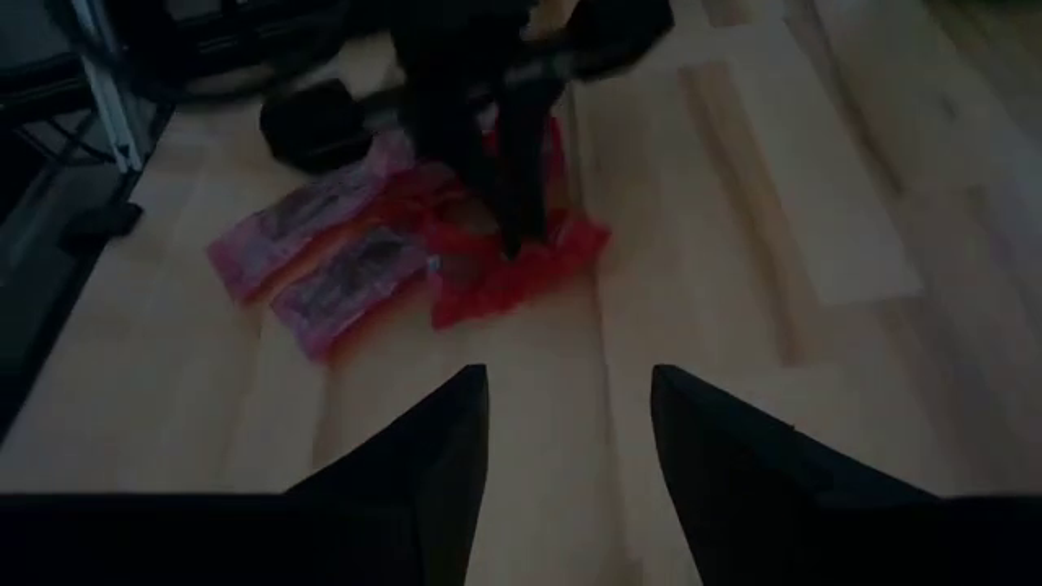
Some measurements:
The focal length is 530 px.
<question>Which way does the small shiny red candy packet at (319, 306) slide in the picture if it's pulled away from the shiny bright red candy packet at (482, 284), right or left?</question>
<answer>Left.</answer>
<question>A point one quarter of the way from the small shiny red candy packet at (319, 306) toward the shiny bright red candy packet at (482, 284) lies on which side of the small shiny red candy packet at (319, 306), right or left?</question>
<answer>Right.</answer>
